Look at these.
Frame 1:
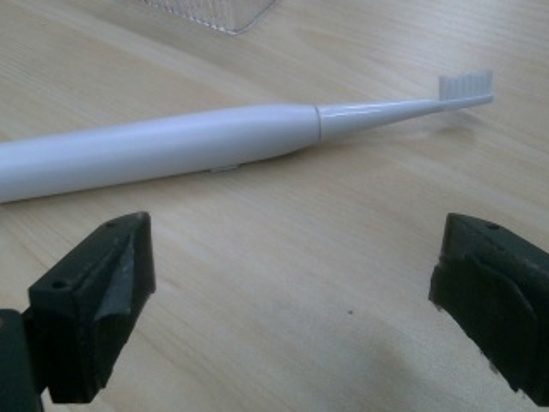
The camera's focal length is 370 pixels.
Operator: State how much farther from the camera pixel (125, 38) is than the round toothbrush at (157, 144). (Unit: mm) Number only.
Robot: 71
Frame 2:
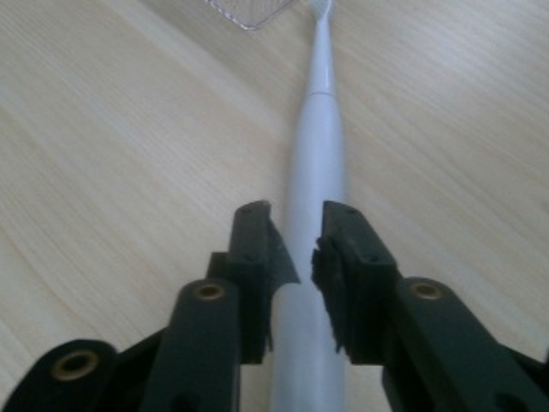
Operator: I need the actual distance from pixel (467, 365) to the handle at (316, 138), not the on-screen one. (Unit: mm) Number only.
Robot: 131
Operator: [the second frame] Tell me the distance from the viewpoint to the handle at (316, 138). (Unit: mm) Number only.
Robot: 173
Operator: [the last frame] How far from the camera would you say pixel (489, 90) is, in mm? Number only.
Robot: 209
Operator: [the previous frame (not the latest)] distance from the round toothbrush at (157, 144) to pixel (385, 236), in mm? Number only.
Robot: 101
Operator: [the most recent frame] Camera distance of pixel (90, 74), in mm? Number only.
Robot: 194
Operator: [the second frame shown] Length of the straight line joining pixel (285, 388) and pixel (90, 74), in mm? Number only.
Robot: 181
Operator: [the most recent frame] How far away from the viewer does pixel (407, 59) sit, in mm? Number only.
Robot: 214
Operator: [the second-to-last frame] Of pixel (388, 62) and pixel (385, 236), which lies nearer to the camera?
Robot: pixel (385, 236)
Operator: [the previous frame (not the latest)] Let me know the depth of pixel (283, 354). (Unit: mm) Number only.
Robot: 128
